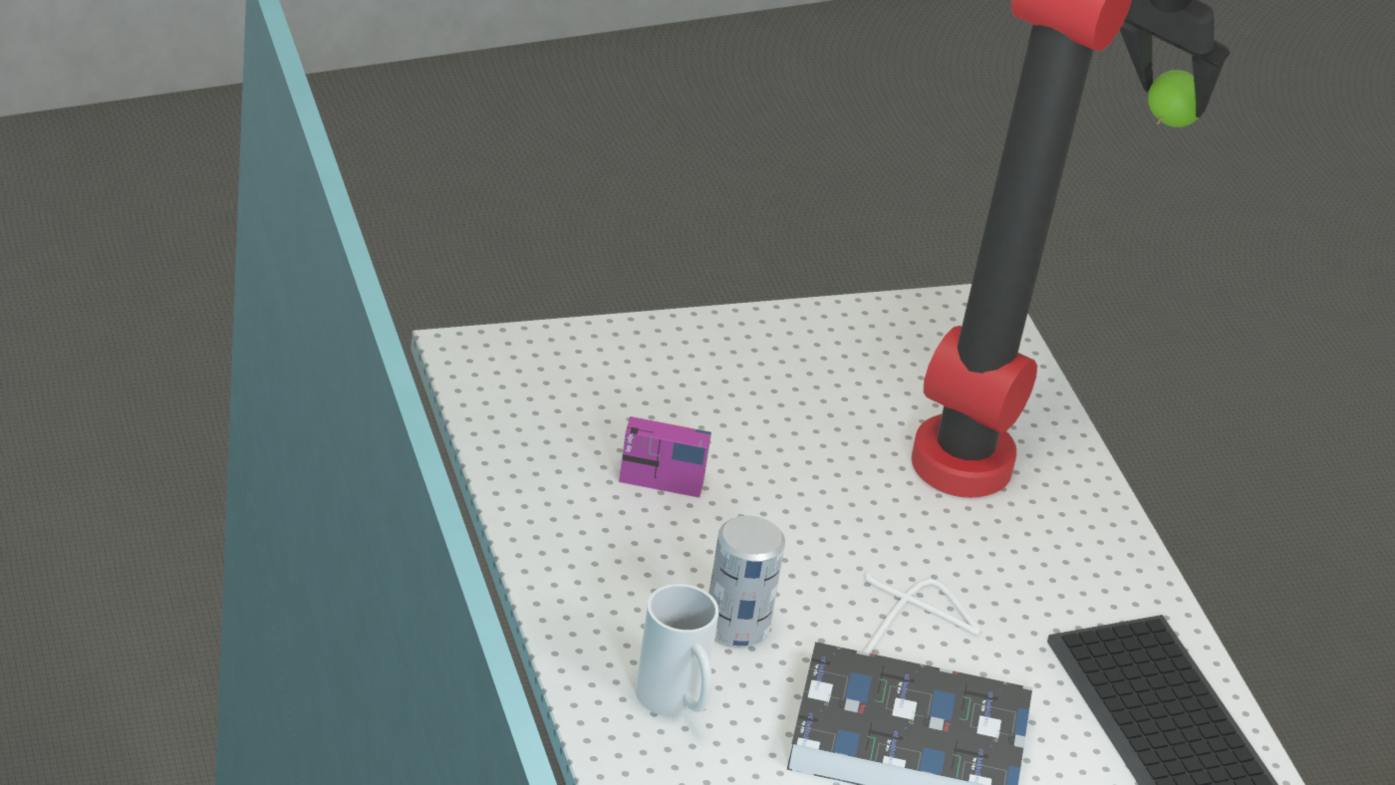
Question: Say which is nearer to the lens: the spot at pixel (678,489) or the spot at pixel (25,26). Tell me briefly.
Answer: The spot at pixel (678,489), I think.

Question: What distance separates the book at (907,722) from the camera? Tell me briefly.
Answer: Estimated at 3.18 m.

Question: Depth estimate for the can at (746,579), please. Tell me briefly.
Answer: Around 3.23 m.

